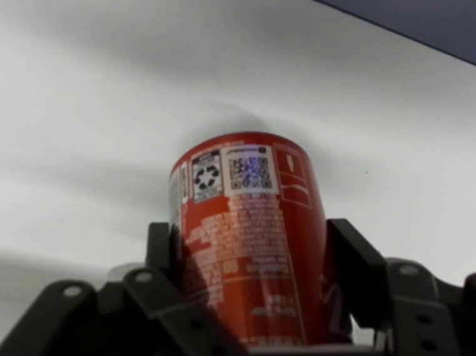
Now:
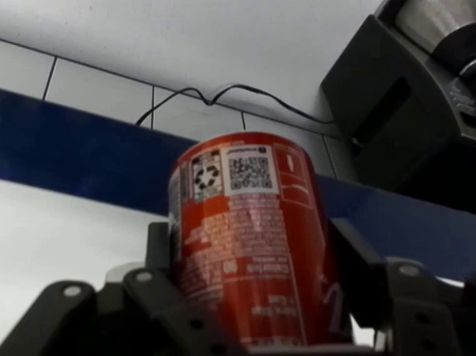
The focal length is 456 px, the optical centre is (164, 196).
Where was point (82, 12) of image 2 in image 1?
out of view
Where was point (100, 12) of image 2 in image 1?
out of view
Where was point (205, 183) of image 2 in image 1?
moved
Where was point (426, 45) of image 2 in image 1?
out of view
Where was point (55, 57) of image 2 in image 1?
out of view
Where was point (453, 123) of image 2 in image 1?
out of view
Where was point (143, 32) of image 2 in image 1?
out of view
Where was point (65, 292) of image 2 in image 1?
on the gripper
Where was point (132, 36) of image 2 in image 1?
out of view
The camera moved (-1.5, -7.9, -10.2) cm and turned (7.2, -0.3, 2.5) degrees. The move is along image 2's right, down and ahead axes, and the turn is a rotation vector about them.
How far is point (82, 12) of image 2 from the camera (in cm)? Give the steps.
Match in image 1: out of view, so can't triangulate
Estimated depth ≈ 83.2 cm
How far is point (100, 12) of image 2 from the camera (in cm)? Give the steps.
Match in image 1: out of view, so can't triangulate
Estimated depth ≈ 83.2 cm
